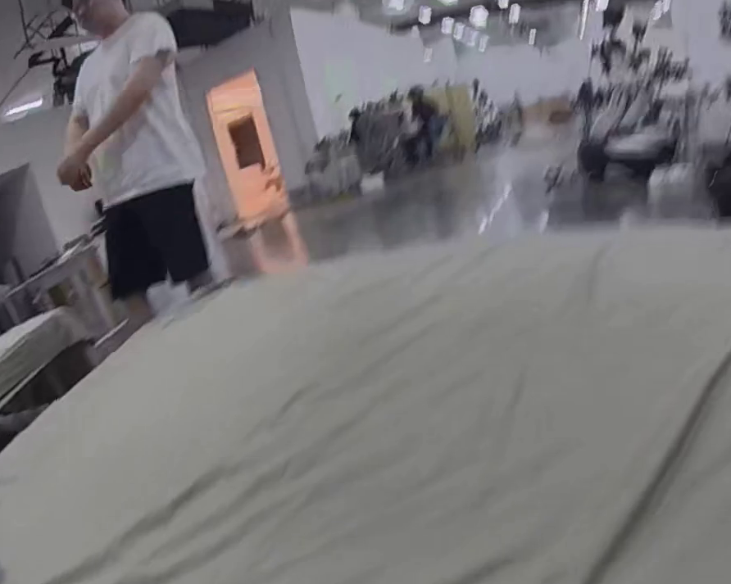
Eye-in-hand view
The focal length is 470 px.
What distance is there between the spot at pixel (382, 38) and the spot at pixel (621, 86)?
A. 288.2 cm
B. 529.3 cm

B.

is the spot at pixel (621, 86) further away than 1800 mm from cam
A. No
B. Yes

B.

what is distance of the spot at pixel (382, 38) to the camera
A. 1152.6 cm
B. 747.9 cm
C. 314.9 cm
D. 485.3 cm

B.

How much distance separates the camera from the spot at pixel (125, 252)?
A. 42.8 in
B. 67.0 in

B.

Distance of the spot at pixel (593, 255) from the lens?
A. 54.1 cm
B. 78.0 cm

B.

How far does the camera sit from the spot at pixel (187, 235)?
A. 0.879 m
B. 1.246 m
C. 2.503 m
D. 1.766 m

D.

